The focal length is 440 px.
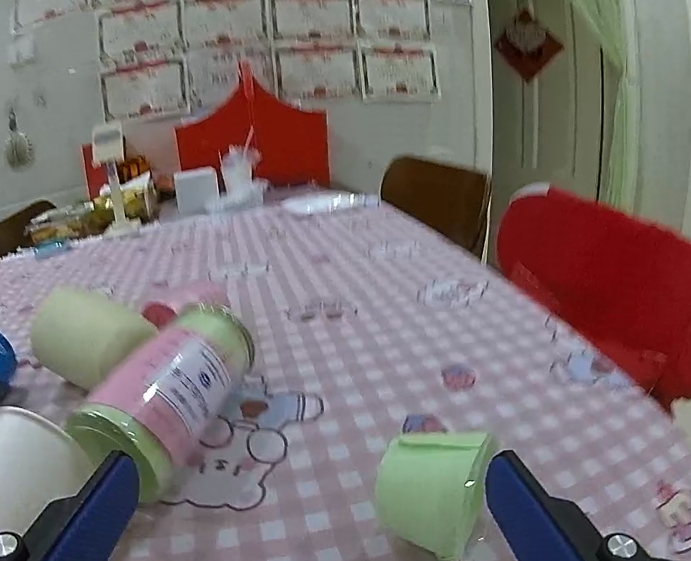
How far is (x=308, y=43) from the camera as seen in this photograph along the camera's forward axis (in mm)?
1266

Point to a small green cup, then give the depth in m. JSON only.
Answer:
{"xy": [430, 495], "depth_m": 0.165}

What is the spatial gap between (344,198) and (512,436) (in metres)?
0.662

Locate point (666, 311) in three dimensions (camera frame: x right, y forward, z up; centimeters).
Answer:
(40.9, 44.3, -2.4)

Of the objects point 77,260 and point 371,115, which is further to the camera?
point 371,115

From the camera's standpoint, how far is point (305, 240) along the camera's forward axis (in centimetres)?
67.8

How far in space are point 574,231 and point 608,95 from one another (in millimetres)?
1717

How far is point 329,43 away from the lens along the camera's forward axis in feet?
4.207

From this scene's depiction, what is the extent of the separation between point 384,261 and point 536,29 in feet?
6.994

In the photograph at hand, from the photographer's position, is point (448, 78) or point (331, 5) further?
point (448, 78)

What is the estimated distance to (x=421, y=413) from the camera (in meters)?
0.288

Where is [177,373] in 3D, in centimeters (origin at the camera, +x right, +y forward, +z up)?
(-9.5, 23.0, -5.2)

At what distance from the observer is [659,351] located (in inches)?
17.67

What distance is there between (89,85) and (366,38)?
0.905 meters

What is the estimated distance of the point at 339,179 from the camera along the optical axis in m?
1.450

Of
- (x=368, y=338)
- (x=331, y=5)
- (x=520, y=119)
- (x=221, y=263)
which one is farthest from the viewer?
(x=520, y=119)

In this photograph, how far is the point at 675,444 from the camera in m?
0.231

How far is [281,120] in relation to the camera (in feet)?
3.696
